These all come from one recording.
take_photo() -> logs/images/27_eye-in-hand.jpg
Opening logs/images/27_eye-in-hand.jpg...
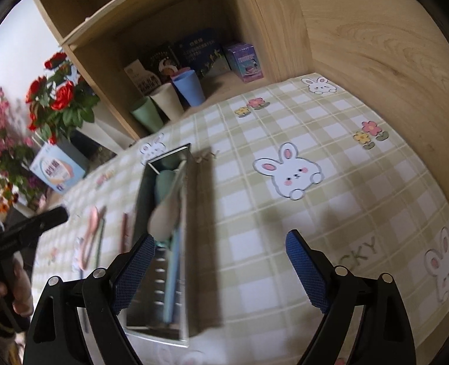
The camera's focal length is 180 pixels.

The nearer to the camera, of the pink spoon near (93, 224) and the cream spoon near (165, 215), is the cream spoon.
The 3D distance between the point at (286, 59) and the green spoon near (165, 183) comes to 0.419 metres.
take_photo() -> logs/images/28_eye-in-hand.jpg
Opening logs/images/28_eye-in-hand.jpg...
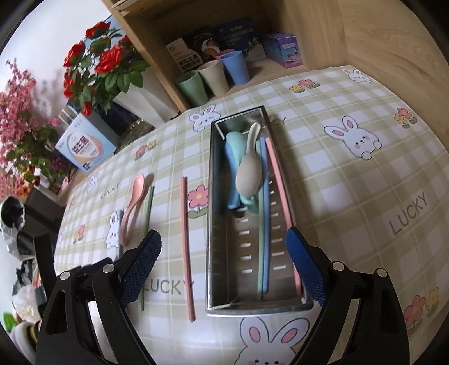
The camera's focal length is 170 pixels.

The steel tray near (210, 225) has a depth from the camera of 0.184 metres.
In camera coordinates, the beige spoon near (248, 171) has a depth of 0.211 metres.
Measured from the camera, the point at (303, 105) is 0.288 metres away.
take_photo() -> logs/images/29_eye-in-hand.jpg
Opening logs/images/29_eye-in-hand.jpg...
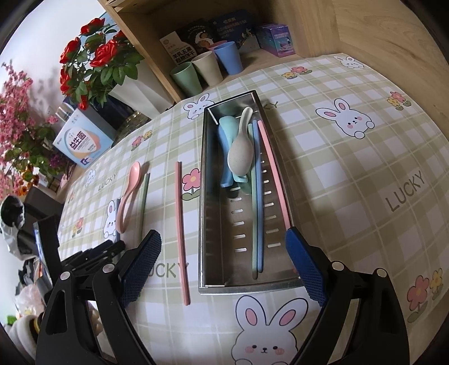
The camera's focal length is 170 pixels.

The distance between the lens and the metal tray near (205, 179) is 0.202 metres.
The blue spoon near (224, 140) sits 0.259 metres from the camera.
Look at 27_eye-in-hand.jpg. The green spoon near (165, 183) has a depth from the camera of 0.289 metres.
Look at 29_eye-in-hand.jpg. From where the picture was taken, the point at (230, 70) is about 0.459 metres away.
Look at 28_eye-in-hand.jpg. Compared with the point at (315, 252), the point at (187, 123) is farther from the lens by 0.330 metres.
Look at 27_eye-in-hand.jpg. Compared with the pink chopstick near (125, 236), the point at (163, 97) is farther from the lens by 0.173 metres.
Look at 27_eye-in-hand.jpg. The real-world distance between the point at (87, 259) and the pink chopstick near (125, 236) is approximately 0.133 metres.
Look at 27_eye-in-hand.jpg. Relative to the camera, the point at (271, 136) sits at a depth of 0.299 metres.
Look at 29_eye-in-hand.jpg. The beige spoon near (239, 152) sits 0.210 metres from the camera.
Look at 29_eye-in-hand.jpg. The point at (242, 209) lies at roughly 0.208 metres from the camera.
